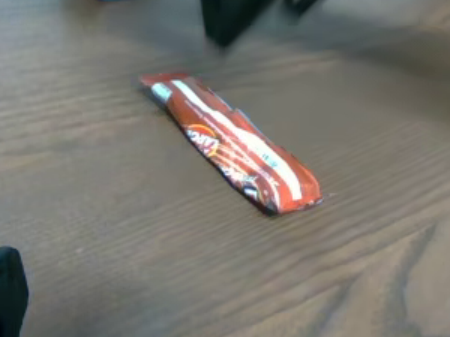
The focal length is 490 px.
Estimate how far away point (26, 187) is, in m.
0.32
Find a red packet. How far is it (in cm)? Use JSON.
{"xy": [261, 169], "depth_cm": 32.7}
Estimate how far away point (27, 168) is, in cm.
33.0
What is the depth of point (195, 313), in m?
0.27
